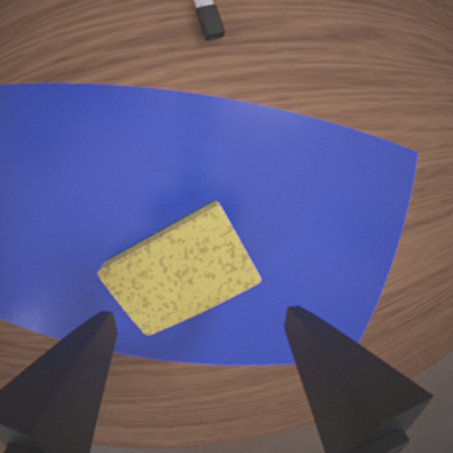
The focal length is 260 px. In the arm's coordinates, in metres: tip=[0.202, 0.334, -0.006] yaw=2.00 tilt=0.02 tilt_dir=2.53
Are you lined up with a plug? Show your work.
Plug: at (208, 15)
Going straight down, the gripper lands at: (197, 269)
Gap right in the picture ≈ 0.011 m
Gap up in the picture ≈ 0.170 m
Picture right, in the arm's axes = (cos(yaw), sin(yaw)) = (cos(2.00), sin(2.00)) = (-0.416, 0.909)
Picture up, in the arm's axes = (-sin(yaw), cos(yaw)) = (-0.909, -0.416)
Move = gap right × picture right + gap up × picture up = 0.011 × (-0.416, 0.909) + 0.170 × (-0.909, -0.416) = (-0.159, -0.061) m
Goal = tip + move = (0.202, 0.334) + (-0.159, -0.061) = (0.043, 0.273) m
Distance to move = √((-0.159)² + (-0.061)²) = 0.170 m
Lined up (within 0.02 m)? 0.170 ≥ 0.02, so no
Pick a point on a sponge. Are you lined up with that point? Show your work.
Sponge: at (180, 269)
Going straight down, the gripper lands at: (197, 269)
Gap right in the picture ≈ -0.011 m
Gap up in the picture ≈ 0.000 m
Picture right, in the arm's axes = (cos(yaw), sin(yaw)) = (cos(2.00), sin(2.00)) = (-0.416, 0.909)
Picture up, in the arm's axes = (-sin(yaw), cos(yaw)) = (-0.909, -0.416)
Move = gap right × picture right + gap up × picture up = -0.011 × (-0.416, 0.909) + 0.000 × (-0.909, -0.416) = (0.005, -0.010) m
Goal = tip + move = (0.202, 0.334) + (0.005, -0.010) = (0.207, 0.324) m
Distance to move = √(0.005² + (-0.010)²) = 0.011 m
Lined up (within 0.02 m)? 0.011 < 0.02, so yes
